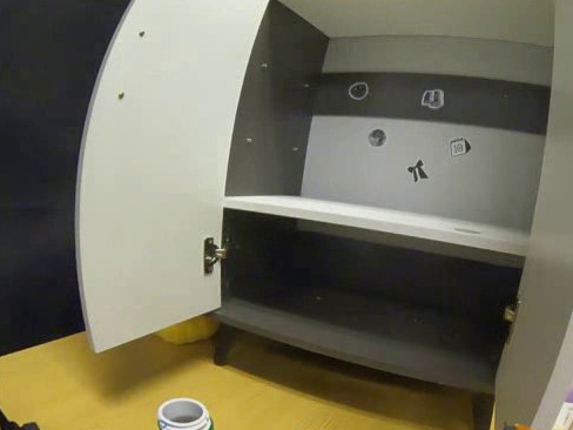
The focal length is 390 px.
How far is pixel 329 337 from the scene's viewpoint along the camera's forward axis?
1.933 feet

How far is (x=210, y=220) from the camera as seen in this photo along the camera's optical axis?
1.946 feet

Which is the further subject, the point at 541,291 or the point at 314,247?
the point at 314,247

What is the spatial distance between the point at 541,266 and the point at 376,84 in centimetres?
57.0

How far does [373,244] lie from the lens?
0.76 m

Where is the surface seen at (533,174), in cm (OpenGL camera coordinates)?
(43.5, 9.9, -56.8)

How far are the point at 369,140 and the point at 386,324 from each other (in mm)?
412

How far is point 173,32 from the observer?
0.44m

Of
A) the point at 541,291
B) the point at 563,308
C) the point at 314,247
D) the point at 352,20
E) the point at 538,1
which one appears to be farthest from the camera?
the point at 314,247

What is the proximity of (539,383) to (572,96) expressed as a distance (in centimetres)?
27.8

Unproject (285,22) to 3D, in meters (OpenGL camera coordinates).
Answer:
(-0.034, 0.423, -0.650)

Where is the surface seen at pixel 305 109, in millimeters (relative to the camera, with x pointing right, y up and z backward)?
(29, 252, -773)

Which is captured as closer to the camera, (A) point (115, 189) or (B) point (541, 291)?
(B) point (541, 291)

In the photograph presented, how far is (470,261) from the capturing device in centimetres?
66.9

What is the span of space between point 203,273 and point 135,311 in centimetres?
14.1

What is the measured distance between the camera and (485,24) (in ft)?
1.80

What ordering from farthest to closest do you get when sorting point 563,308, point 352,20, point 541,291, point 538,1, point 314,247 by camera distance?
point 314,247
point 352,20
point 538,1
point 541,291
point 563,308

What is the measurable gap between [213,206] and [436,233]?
1.123 ft

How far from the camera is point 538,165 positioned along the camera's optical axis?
22.14 inches

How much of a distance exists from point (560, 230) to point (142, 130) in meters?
0.48

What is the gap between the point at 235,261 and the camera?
0.67 m

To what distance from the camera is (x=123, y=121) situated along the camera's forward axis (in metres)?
0.43
